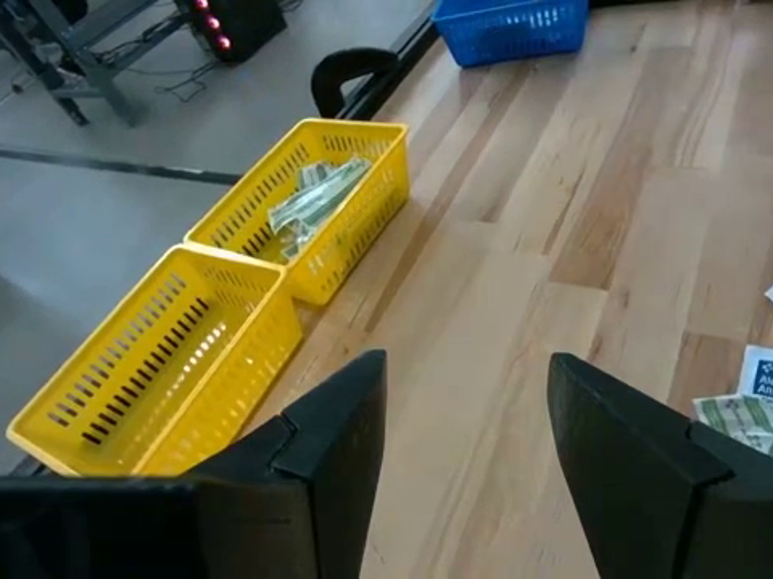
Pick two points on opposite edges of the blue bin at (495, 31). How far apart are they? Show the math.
Actual size ≈ 13.9 cm
Edges: (440, 33), (583, 33)
Size in pixels = 583 - 440 = 143 px
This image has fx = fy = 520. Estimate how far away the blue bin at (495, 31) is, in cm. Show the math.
Distance = focal length * actual size / size in pixels = 520 * 13.9 / 143 = 50.5 cm
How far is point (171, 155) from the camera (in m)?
2.674
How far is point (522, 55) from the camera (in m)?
0.528
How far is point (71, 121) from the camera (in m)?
3.369
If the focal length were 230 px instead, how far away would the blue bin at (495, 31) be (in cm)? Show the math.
Distance = focal length * actual size / size in pixels = 230 * 13.9 / 143 = 22.4 cm
